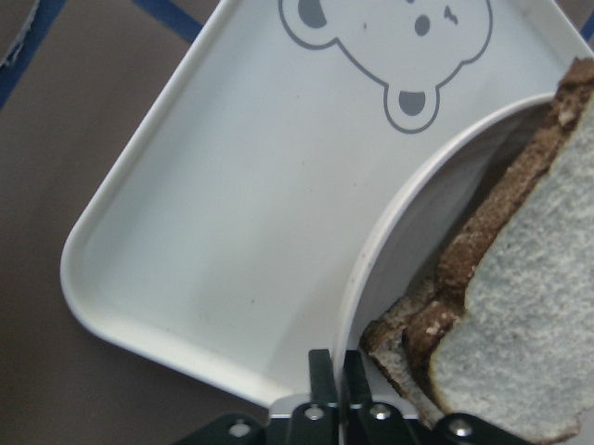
### Report the depth value at the surface at 126,76. Use cm.
18.5 centimetres.

### Please determine how far apart the surface at 19,323 and the surface at 192,56 are. Use cm.
13.8 centimetres.

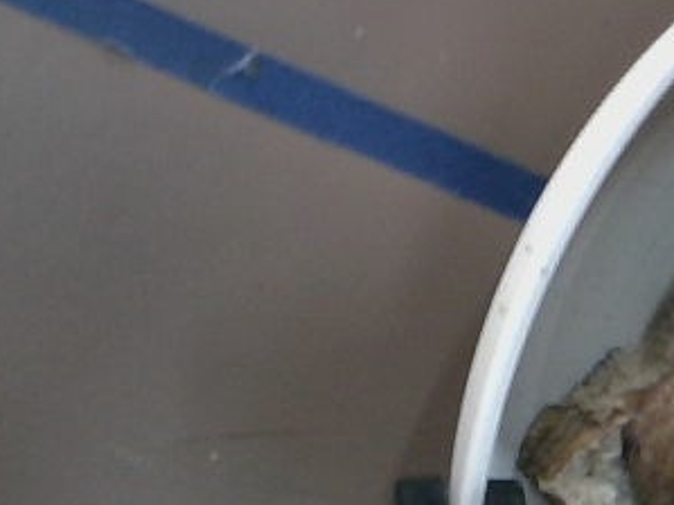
### Report the depth value at the surface at 253,172. Use cm.
19.2 centimetres.

### Please determine how far apart the surface at 528,285 and the surface at 71,188 are. Use cm.
8.3 centimetres.

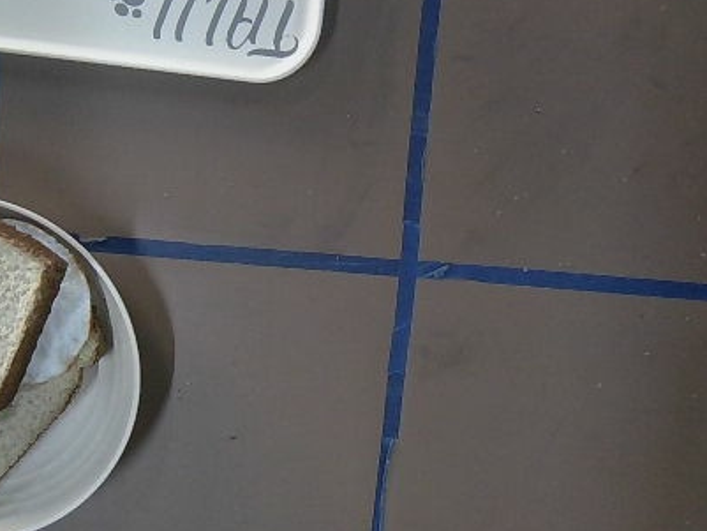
### Report the depth value at the surface at 686,288. Use cm.
48.5 centimetres.

### Please determine how far apart the surface at 223,110 and the surface at 309,244 are. Use cm.
9.1 centimetres.

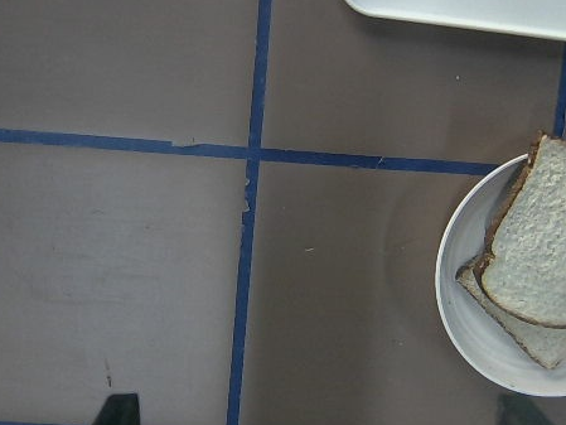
### Report the depth value at the surface at 396,351. Use cm.
49.5 centimetres.

### Please determine how far apart the surface at 59,300 and the surface at 101,343 are. Use cm.
4.9 centimetres.

